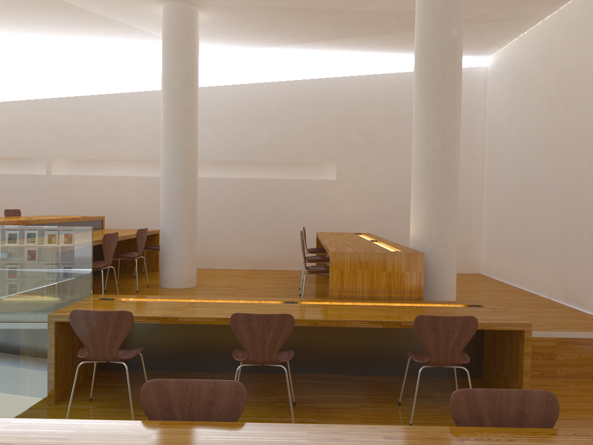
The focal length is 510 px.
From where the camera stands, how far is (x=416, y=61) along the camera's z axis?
4671 mm

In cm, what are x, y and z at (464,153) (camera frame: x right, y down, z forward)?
(254, -104, 775)

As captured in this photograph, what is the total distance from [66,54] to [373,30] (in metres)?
4.68

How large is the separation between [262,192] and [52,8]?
361cm

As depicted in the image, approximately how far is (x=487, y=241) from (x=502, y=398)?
608 cm

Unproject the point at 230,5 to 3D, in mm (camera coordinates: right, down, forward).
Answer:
(-759, -2481, 5875)

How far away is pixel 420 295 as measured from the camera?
4145 mm

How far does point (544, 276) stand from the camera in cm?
581

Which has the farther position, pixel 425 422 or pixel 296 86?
pixel 296 86

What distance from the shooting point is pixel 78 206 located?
7.79 meters

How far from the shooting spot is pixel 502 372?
3.71 metres

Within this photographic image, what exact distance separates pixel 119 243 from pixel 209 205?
1.40 metres

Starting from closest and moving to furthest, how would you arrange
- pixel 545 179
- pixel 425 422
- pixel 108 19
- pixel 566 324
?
pixel 425 422, pixel 566 324, pixel 545 179, pixel 108 19

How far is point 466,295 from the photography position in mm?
5770

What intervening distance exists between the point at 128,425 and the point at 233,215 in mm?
6145

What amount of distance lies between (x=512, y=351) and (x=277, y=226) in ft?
15.4

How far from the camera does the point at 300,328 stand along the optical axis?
13.5 feet

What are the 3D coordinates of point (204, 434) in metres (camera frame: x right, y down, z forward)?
(-0.29, 0.68, 1.64)

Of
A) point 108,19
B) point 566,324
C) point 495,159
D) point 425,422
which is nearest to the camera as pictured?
point 425,422

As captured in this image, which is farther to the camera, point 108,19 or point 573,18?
point 108,19

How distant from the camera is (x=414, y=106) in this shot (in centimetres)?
470

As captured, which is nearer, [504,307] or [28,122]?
[504,307]

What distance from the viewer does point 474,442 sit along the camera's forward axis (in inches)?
63.8
